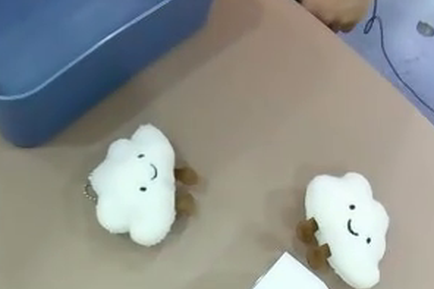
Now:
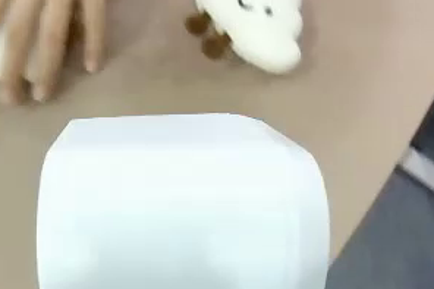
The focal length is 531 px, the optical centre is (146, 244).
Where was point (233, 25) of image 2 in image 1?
[336, 243]
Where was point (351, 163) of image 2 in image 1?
out of view
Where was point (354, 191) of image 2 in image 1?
out of view
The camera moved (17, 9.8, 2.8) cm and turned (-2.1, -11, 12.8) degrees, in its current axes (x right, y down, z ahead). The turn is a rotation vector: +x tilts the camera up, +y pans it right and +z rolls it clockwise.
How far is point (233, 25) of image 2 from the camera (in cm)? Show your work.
In image 1: (336, 243)
Lens distortion: too large to triangulate
Depth by eye ≈ 36.0 cm
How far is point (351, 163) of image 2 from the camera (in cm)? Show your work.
In image 1: out of view, so can't triangulate
Depth by eye ≈ 35.4 cm
